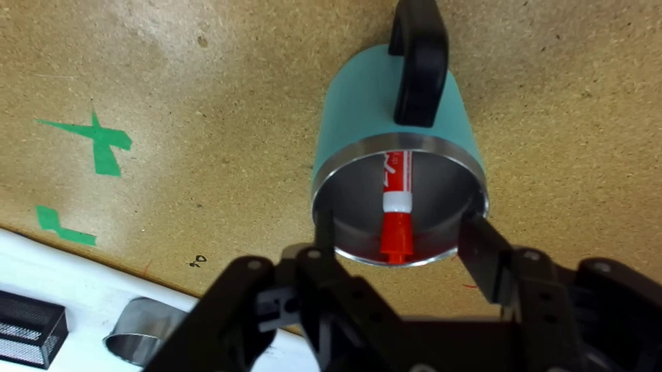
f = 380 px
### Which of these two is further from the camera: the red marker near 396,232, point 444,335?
That's the red marker near 396,232.

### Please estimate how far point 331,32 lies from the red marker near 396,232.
Roughly 13.2 centimetres in a straight line.

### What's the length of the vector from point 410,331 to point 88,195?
About 39.2 centimetres.

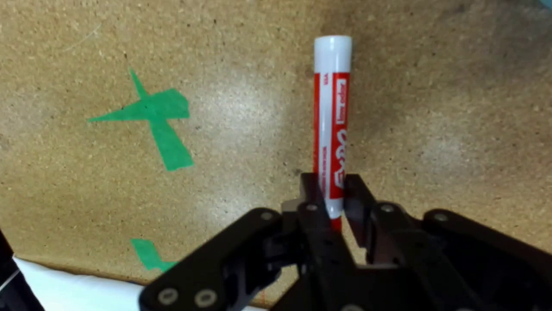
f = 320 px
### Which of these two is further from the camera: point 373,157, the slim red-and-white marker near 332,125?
That's point 373,157.

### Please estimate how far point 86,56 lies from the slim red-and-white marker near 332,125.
Roughly 15.2 centimetres in a straight line.

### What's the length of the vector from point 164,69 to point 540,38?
About 19.3 centimetres.

